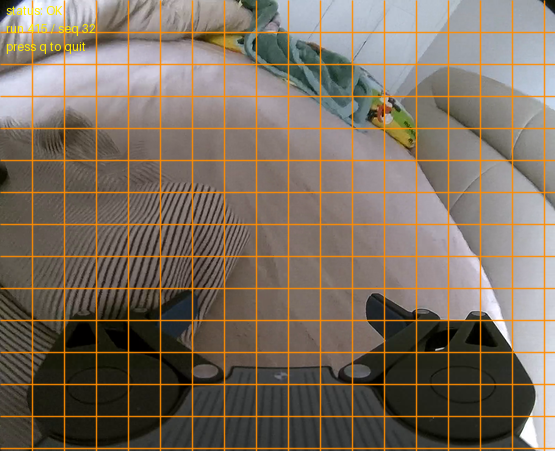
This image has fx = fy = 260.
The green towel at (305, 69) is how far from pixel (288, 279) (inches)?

29.0

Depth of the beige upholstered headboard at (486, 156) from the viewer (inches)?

23.1

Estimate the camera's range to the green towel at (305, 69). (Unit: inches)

26.8

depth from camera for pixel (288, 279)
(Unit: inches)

7.3

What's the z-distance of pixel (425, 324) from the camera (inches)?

2.9

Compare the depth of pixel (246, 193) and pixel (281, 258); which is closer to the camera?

pixel (281, 258)

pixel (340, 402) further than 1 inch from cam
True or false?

True.

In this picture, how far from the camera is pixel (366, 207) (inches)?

13.3

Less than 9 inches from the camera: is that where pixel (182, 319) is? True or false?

True.

